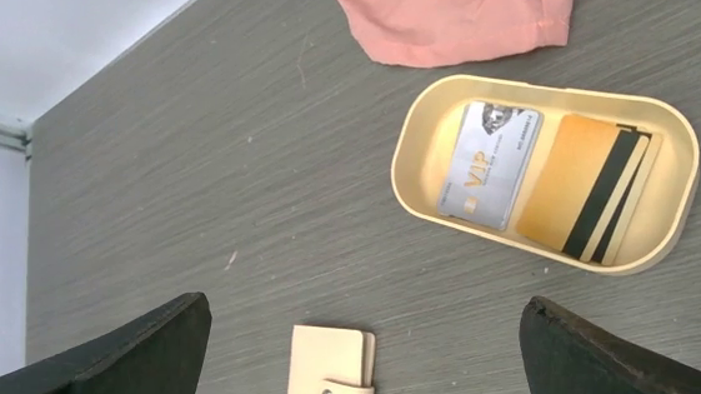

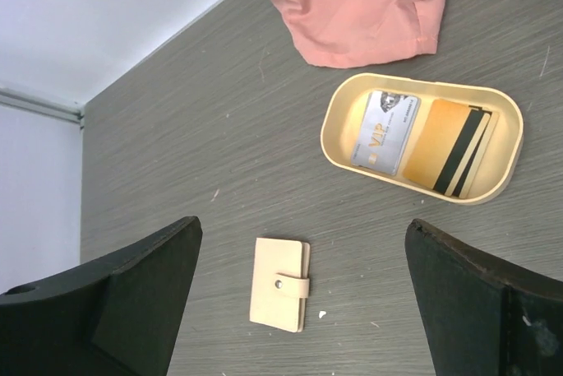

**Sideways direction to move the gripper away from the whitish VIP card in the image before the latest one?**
left

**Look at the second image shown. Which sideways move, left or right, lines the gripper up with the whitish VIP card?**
right

